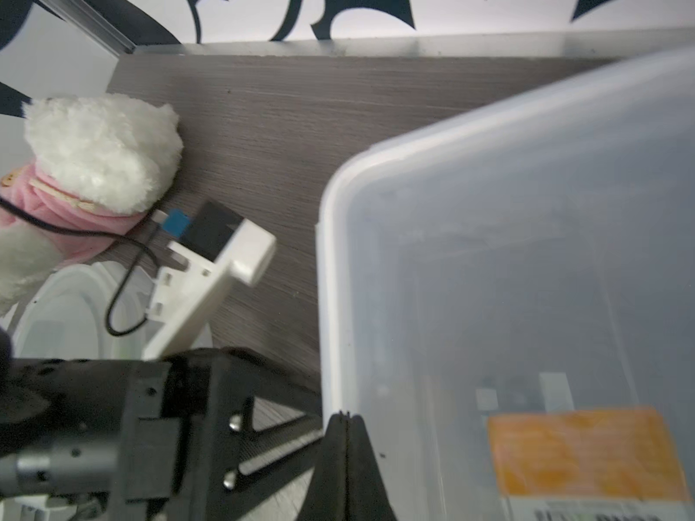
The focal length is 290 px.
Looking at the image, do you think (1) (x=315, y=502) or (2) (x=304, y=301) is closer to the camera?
(1) (x=315, y=502)

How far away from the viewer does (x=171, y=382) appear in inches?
4.91

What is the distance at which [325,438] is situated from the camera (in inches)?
3.37

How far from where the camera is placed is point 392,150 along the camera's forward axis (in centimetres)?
13.3

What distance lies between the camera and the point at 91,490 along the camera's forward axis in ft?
0.409

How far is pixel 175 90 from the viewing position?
1.318ft

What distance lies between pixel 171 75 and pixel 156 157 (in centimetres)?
19.2

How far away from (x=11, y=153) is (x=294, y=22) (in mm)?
469

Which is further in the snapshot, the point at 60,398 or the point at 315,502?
the point at 60,398

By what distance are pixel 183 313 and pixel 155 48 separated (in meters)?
0.518

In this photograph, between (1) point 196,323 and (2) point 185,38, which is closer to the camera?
(1) point 196,323

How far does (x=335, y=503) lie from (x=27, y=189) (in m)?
0.389

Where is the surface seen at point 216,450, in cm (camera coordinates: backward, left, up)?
(-11.8, 5.2, -7.1)

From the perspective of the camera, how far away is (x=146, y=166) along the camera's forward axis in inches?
11.04

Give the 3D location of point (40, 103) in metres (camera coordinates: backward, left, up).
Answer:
(-0.272, 0.275, 0.132)

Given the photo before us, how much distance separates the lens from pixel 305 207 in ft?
0.887

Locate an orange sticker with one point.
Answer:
(587, 454)

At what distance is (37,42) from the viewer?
0.455m
